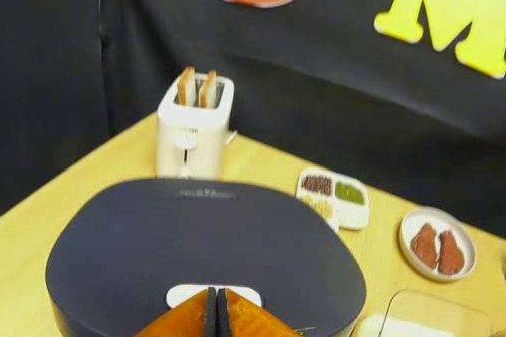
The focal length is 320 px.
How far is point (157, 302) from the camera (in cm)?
14.1
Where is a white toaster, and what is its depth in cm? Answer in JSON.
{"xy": [192, 125], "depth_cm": 47.5}
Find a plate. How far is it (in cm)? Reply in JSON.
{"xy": [419, 216], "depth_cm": 55.8}
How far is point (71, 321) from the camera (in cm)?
12.4
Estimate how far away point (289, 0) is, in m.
0.615
